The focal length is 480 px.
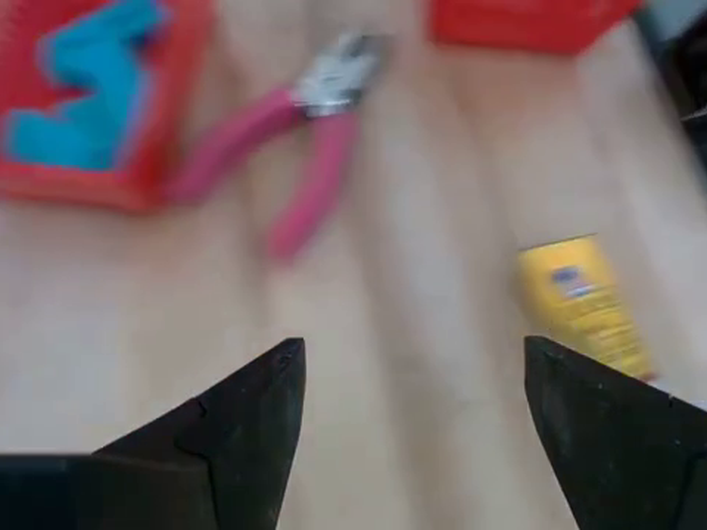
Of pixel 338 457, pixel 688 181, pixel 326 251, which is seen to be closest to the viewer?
pixel 338 457

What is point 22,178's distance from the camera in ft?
0.510

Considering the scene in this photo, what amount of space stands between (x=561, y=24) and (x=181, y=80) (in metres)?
0.186

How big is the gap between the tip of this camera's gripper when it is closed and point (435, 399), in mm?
96

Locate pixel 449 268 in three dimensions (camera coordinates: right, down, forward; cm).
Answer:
(4.4, 0.2, 21.6)

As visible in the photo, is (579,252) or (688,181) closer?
(579,252)

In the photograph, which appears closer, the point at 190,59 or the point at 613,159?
the point at 190,59

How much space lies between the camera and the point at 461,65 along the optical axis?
256mm

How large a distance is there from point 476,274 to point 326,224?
0.072m

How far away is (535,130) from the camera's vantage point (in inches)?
9.69

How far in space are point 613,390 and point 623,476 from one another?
1.3 centimetres

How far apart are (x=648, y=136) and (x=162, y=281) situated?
25.6 cm

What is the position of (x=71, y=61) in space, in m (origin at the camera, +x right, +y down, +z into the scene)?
(-0.128, -0.092, 0.219)

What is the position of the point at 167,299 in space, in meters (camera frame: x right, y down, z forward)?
(-0.078, 0.015, 0.201)

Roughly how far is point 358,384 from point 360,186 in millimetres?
92

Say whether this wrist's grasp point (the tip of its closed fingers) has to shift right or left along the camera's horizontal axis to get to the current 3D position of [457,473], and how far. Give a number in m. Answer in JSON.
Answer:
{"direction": "right", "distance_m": 0.028}

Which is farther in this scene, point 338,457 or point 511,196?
point 511,196

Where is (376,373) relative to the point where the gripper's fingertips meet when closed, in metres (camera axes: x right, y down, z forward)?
(-0.004, 0.025, 0.089)

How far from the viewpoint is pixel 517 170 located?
9.33 inches

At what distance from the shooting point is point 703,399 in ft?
0.673

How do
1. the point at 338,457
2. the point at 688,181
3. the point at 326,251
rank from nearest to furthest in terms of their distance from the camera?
1. the point at 338,457
2. the point at 326,251
3. the point at 688,181

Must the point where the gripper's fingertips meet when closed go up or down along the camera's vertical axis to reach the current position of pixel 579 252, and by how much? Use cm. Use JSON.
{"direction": "up", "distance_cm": 2.6}

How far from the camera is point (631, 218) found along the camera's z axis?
23.3 centimetres

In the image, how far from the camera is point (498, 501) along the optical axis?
18.5cm

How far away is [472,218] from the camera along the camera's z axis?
22.6 centimetres

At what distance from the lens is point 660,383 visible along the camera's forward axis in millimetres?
206

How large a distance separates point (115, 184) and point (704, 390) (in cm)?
25.3
